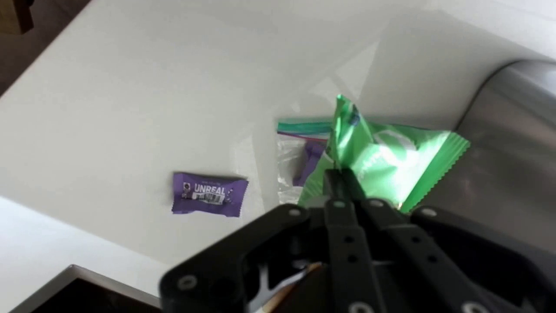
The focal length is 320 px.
1. Which of the crinkled green packet @ (x=391, y=160) or the loose purple wrapped candy @ (x=209, y=194) is the shorter distance from the camera?
the crinkled green packet
2. Need depth of pixel (x=412, y=59) from the camera. Measure in centimeters.
28.4 cm
3. Calculate the distance from the crinkled green packet @ (x=391, y=160) to pixel (x=235, y=157). Measure in centimeters.
18.3 cm
